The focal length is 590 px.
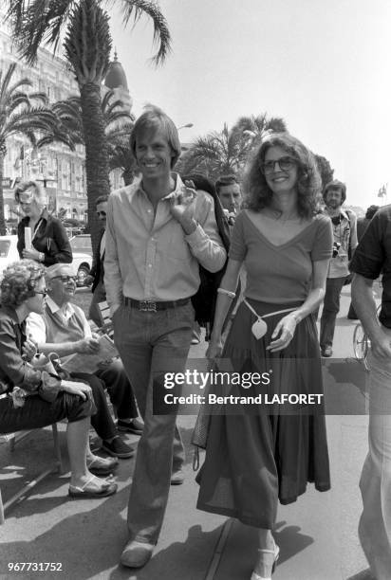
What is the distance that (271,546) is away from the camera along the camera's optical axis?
256 cm

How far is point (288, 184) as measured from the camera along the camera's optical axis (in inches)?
105

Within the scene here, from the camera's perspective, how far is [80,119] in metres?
30.2

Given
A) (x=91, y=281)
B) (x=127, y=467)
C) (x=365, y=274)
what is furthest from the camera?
(x=91, y=281)

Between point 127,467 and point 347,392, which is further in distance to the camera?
point 347,392

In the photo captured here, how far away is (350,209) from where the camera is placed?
278 inches

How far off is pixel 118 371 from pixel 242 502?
195 cm

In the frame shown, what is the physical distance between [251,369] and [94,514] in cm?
125

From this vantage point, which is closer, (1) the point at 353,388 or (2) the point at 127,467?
(2) the point at 127,467

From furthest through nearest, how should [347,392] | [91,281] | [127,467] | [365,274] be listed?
[91,281], [347,392], [127,467], [365,274]

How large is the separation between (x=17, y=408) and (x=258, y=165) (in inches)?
73.2

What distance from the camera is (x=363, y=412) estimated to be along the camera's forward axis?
4.94 m

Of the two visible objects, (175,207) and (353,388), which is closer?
(175,207)

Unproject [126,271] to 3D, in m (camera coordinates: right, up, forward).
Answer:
(-0.34, 0.09, 2.92)

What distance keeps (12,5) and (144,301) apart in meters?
10.9

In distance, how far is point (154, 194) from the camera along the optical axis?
2879 millimetres

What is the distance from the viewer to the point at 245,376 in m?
2.66

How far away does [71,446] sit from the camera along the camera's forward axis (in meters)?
3.39

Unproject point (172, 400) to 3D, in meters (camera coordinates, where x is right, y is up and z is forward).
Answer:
(-0.11, -0.52, 2.78)

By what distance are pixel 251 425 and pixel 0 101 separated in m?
30.0

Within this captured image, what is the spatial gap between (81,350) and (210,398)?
140 cm

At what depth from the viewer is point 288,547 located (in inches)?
109

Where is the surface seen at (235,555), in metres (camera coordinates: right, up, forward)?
(0.18, -1.22, 2.69)
